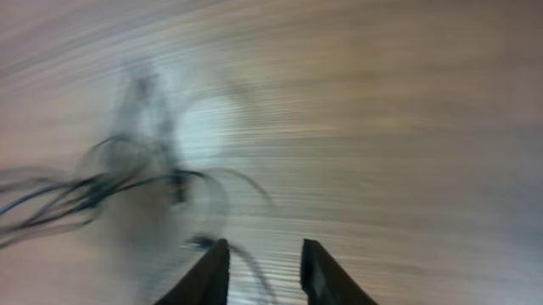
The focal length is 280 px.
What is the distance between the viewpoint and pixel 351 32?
0.838ft

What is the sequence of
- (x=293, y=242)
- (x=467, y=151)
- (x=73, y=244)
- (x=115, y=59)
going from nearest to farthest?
(x=467, y=151) < (x=293, y=242) < (x=115, y=59) < (x=73, y=244)

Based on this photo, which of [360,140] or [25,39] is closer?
[360,140]

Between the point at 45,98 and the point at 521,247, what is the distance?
22.97 inches

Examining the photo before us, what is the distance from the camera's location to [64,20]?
1.250 feet

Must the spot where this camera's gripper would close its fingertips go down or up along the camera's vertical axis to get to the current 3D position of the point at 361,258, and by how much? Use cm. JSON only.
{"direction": "down", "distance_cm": 6.7}

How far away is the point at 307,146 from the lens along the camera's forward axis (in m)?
0.274

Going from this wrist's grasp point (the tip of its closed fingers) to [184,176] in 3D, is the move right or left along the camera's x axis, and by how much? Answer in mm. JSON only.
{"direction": "left", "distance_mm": 99}

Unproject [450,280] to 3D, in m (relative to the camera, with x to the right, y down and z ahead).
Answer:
(0.158, 0.112, 0.237)

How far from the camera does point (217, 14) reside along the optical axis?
0.987ft

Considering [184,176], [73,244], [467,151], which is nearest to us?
[467,151]

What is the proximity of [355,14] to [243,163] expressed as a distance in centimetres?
18.2

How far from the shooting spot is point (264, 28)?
0.284 metres

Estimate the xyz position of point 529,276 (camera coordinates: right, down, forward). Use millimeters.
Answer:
(209, 100, 219)

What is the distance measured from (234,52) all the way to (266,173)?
13.4 cm

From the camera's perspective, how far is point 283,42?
277mm

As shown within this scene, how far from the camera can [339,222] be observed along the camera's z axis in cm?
26.7

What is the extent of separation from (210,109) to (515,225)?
298 millimetres

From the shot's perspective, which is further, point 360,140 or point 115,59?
point 115,59

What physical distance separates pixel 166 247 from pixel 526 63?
1.306 ft

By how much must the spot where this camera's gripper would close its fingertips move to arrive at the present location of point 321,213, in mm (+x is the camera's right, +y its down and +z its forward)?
(52, 26, 178)

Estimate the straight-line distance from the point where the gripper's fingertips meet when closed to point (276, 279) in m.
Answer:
0.222

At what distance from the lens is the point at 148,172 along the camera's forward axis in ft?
1.123

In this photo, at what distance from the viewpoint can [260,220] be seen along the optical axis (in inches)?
11.60

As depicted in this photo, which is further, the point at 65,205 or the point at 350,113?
the point at 65,205

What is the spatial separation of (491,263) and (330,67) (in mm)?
218

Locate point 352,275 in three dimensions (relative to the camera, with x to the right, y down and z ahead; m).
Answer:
(0.081, 0.120, 0.265)
